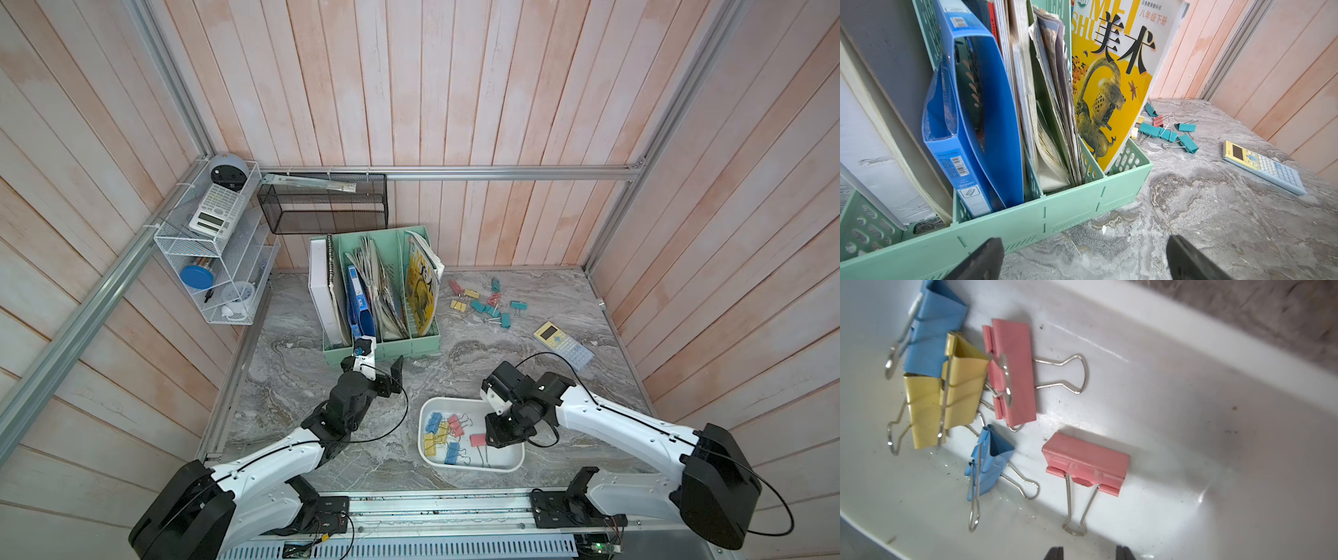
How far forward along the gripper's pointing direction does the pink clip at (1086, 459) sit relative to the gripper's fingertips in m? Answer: 0.042 meters.
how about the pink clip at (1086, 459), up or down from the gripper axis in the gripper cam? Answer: Up.
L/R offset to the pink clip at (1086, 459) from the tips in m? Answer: 0.004 meters to the left.
